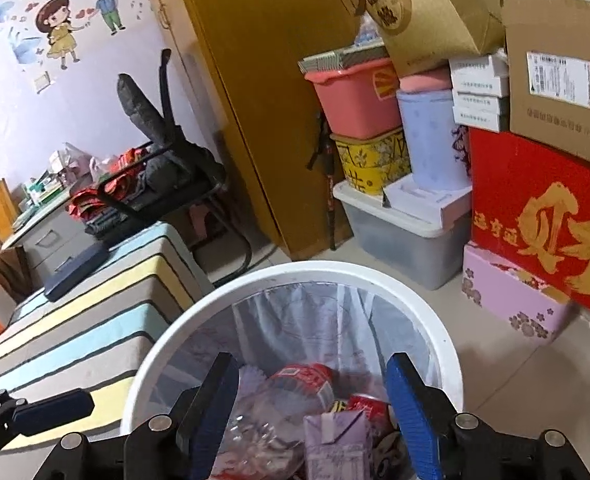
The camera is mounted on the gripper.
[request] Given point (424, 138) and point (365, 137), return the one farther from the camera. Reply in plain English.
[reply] The more distant is point (365, 137).
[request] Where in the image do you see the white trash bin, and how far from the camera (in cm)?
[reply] (151, 378), 22.4 cm
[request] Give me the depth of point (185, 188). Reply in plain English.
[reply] Maybe 97.7 cm.
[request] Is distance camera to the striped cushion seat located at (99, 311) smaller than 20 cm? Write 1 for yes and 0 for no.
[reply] 0
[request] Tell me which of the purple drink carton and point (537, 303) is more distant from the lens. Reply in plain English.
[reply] Point (537, 303) is further away.
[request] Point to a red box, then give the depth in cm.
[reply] (560, 218), 45.4 cm
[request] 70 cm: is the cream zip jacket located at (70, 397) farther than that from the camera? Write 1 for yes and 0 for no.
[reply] I don't see any cream zip jacket in this image.
